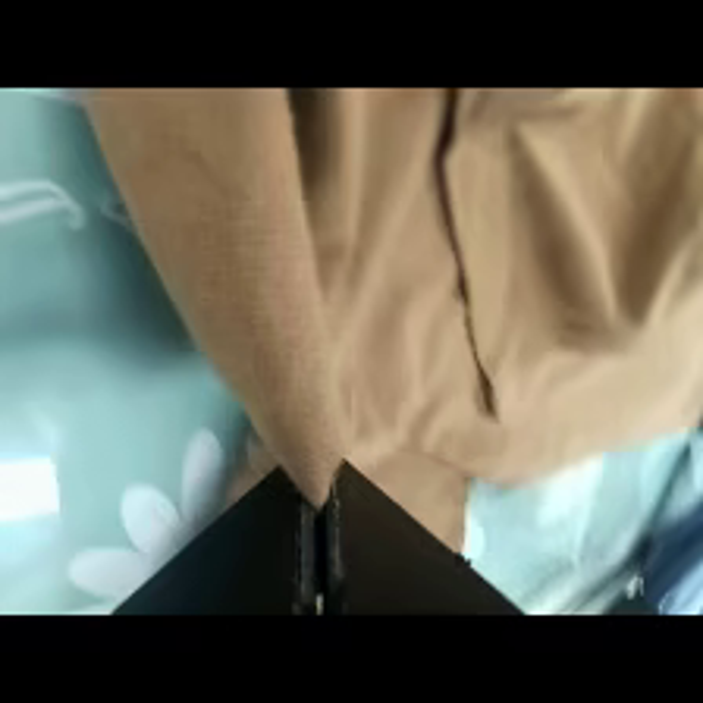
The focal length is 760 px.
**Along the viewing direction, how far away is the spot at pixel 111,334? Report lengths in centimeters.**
16.4 cm.

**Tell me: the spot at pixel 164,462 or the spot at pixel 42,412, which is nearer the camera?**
The spot at pixel 42,412.

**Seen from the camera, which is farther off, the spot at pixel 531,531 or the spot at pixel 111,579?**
The spot at pixel 531,531.

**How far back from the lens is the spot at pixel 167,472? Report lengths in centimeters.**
19.5 cm.

